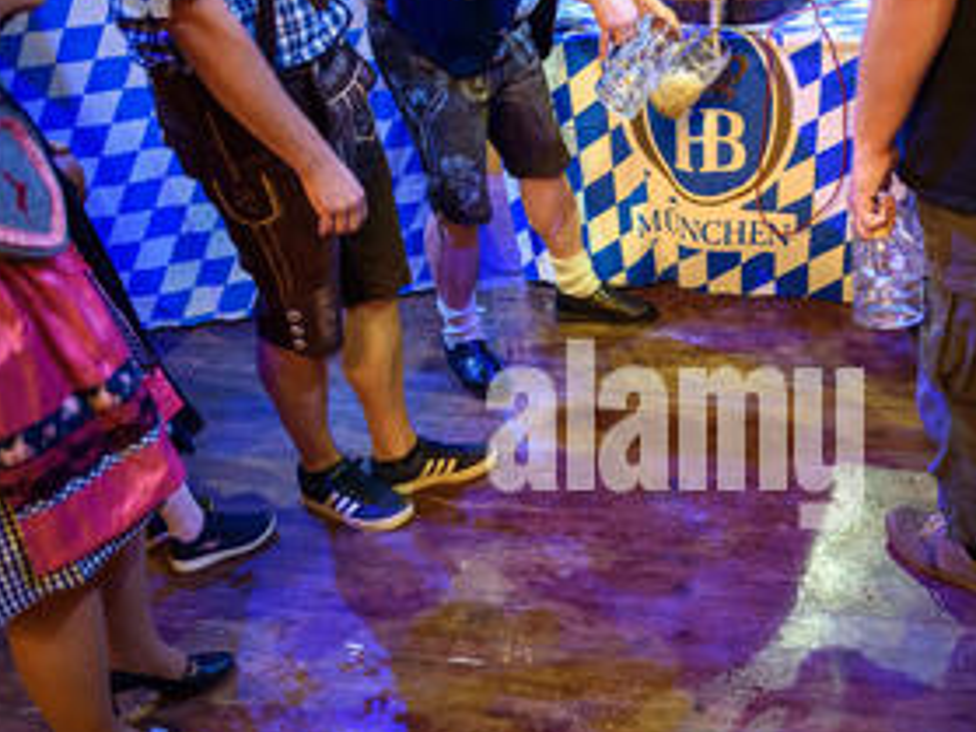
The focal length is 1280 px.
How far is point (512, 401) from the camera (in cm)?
289.4
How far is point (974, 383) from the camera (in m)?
2.00
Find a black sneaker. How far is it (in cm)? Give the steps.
Location: (435, 467)
Endpoints: (376, 474), (491, 457)
Size in pixels = √((491 - 376)² + (474 - 457)²) = 116 px
True size ≈ 23.9 cm
Depth = focal length × true size / size in pixels = 1280 × 23.9 / 116 = 263.7 cm
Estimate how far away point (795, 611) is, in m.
2.28
